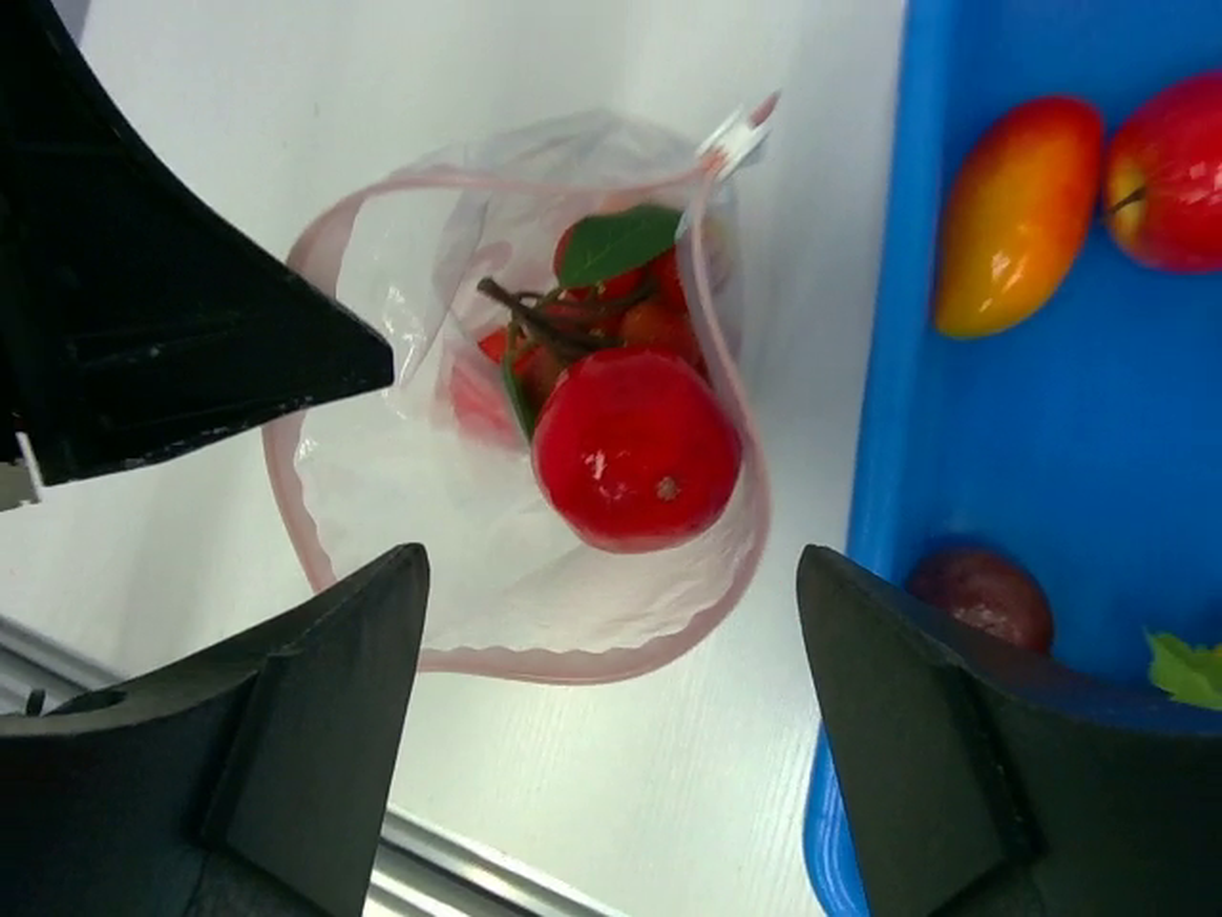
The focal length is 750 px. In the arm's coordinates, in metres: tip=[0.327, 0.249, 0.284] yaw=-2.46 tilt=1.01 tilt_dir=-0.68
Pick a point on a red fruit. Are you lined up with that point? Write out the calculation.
Red fruit: at (634, 449)
Going straight down, the gripper lands at: (775, 550)
Offset right in the picture ~ -0.024 m
Offset up in the picture ~ 0.035 m
Picture right, in the arm's axes = (cos(yaw), sin(yaw)) = (cos(-2.46), sin(-2.46)) = (-0.777, -0.630)
Picture up, in the arm's axes = (-sin(yaw), cos(yaw)) = (0.630, -0.777)
Move = offset right * picture right + offset up * picture up = -0.024 * (-0.777, -0.630) + 0.035 * (0.630, -0.777) = (0.041, -0.012) m
New position = tip + move = (0.327, 0.249) + (0.041, -0.012) = (0.368, 0.237) m
Distance to move = sqrt(0.041**2 + (-0.012)**2) = 0.043 m
Lined up (within 0.02 m)? 0.043 >= 0.02, so no
